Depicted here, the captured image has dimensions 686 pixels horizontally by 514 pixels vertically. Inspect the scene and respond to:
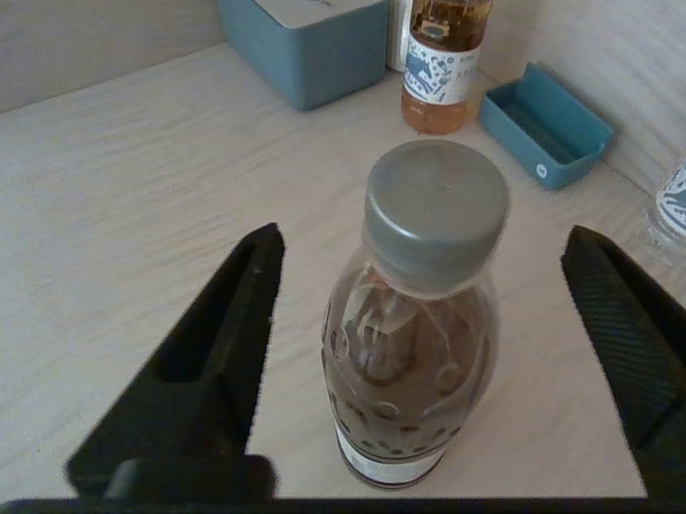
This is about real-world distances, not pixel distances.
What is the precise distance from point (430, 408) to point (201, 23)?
1.667 ft

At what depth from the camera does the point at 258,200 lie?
15.80 inches

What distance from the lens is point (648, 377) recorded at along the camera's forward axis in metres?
0.080

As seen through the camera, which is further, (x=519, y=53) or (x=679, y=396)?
(x=519, y=53)

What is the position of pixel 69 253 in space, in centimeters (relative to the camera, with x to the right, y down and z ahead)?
(-21.1, -0.3, 37.9)

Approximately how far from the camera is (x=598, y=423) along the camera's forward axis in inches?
10.99

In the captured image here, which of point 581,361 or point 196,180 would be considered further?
point 196,180

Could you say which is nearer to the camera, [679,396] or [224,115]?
[679,396]

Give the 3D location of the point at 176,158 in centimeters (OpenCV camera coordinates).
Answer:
(-15.0, -9.0, 43.5)

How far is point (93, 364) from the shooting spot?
1.064ft

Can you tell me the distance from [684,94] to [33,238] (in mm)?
522

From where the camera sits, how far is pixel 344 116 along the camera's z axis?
46.1 cm

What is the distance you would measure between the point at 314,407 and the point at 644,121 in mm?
350

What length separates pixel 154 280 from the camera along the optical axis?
0.360 m

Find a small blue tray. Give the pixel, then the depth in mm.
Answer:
(545,131), 420 mm

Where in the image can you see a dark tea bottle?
(409, 343)

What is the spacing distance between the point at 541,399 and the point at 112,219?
35.8 cm

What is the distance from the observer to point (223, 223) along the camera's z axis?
0.388 metres

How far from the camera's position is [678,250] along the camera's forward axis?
0.328 metres
